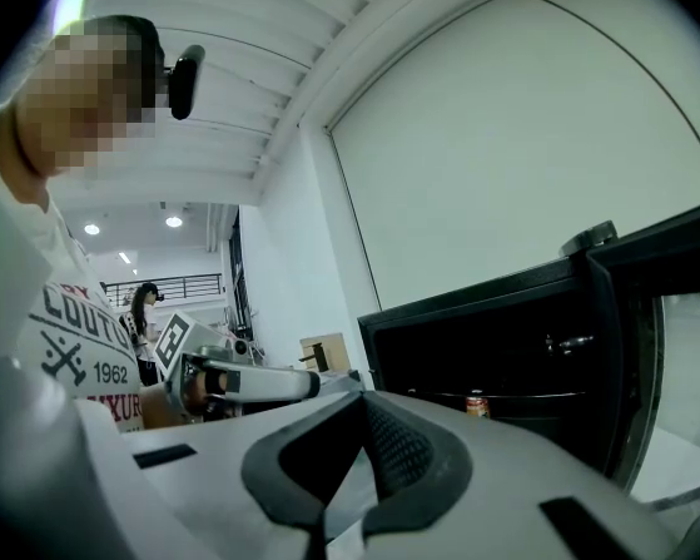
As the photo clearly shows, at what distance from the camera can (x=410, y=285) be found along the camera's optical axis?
88.7cm

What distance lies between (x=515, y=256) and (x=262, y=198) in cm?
223.2

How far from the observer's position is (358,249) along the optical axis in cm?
111.1

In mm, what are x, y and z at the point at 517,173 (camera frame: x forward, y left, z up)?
(482, -583, 396)

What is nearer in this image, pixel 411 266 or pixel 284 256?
pixel 411 266

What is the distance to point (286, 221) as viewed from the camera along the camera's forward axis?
1.451m

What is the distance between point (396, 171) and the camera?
899mm

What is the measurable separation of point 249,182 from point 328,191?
1.414 m

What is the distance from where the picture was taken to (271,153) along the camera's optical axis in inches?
61.77

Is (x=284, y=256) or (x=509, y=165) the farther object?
(x=284, y=256)

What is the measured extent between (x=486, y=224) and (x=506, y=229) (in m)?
0.077

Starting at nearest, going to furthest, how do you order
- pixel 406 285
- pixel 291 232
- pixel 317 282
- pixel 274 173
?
pixel 406 285 < pixel 317 282 < pixel 291 232 < pixel 274 173

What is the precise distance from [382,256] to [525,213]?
0.685m

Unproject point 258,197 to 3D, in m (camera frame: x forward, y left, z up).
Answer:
(2.020, 1.056, 0.954)

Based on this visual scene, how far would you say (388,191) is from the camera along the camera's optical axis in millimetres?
950

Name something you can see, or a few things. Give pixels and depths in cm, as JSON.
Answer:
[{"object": "can", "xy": [475, 404], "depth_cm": 34.7}]

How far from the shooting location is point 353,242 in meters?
1.107

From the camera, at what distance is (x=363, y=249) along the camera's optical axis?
3.705 feet
